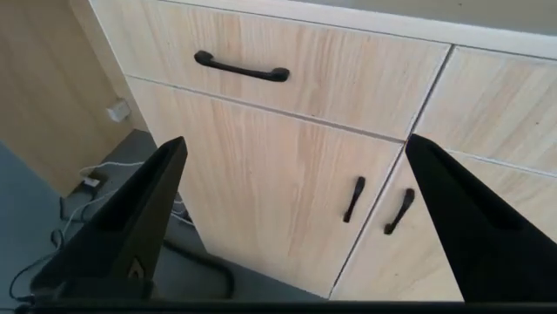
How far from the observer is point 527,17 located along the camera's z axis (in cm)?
23.9

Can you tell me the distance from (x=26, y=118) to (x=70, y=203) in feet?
1.228

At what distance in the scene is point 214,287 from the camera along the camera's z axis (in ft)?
3.313

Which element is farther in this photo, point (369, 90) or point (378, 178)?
point (378, 178)

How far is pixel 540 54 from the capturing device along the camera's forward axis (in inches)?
9.45

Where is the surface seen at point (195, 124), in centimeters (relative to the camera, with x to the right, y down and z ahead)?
(-13.8, -5.8, 46.6)

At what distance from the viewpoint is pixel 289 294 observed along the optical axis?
3.264 feet

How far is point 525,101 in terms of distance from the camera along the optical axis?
275 millimetres

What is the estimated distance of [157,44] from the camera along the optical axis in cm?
35.6

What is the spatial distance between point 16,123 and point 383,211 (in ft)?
4.049

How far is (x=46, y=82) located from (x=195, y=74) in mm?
1013

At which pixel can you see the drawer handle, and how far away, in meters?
(242,70), 0.331 meters

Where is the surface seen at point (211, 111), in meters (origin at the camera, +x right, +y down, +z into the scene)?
(-0.101, -0.073, 0.427)

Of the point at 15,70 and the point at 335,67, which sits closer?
the point at 335,67

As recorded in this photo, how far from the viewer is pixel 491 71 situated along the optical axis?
0.262 meters

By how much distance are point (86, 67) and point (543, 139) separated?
4.659 ft

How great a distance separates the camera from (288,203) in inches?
22.80

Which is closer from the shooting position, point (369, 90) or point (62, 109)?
point (369, 90)
